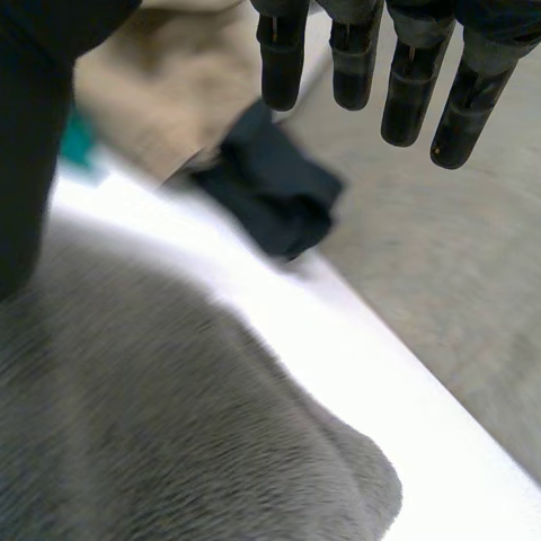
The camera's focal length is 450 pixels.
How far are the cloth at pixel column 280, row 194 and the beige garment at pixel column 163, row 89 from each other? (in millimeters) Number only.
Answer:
205
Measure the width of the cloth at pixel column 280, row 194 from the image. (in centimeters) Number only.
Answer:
17.2
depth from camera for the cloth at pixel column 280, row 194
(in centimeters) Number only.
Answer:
56.4
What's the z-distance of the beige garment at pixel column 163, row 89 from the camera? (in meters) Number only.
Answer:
0.576
